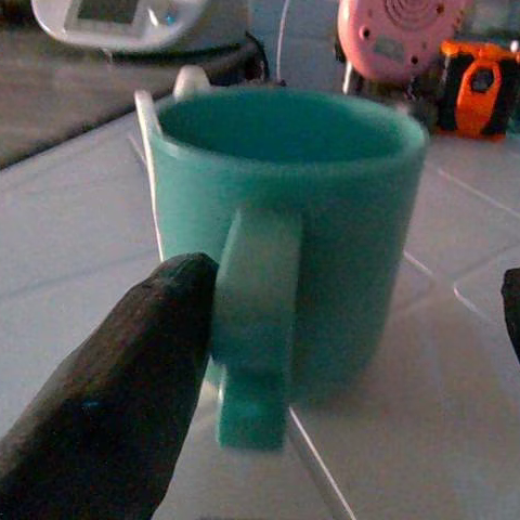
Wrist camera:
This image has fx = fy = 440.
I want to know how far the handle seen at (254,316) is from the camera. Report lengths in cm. approximately 7 cm
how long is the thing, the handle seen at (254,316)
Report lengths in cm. approximately 5 cm
